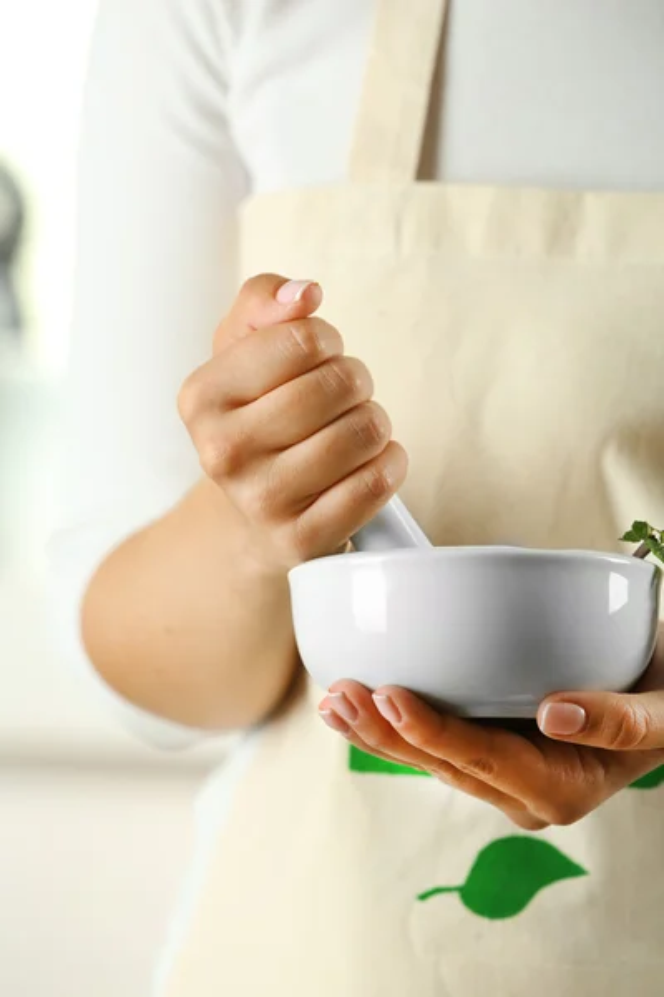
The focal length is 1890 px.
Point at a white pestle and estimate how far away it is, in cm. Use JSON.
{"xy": [390, 530], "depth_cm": 71.5}
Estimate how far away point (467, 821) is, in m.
0.815
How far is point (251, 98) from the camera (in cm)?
89.0
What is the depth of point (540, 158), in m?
0.876
